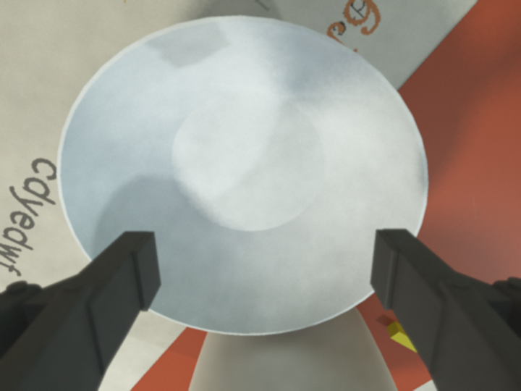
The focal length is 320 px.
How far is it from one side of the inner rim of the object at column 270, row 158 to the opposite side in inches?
7

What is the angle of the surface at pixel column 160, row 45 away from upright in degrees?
22

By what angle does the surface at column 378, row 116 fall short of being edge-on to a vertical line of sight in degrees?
31

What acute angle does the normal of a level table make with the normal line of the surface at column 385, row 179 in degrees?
59

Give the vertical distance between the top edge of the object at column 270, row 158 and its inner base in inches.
2

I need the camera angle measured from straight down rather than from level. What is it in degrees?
30

